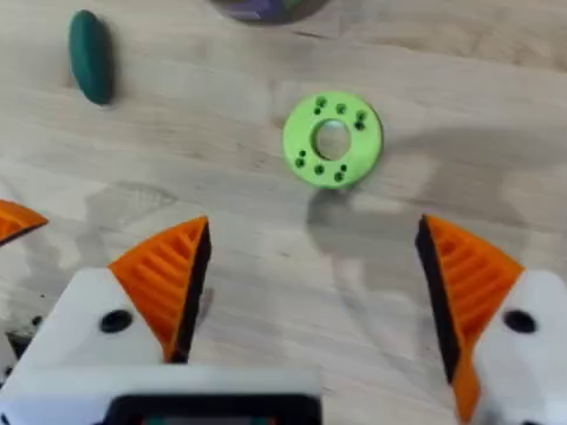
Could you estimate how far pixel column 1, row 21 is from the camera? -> Around 48.0 cm
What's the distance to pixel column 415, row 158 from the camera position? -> Around 38.9 cm
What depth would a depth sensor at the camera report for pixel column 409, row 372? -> Around 41.1 cm
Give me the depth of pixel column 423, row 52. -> Around 37.9 cm
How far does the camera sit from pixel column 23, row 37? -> Around 47.6 cm
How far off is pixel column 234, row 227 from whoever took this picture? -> Around 43.8 cm
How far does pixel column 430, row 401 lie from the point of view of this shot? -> Around 40.9 cm
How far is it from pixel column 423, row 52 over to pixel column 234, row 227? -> Around 24.3 cm
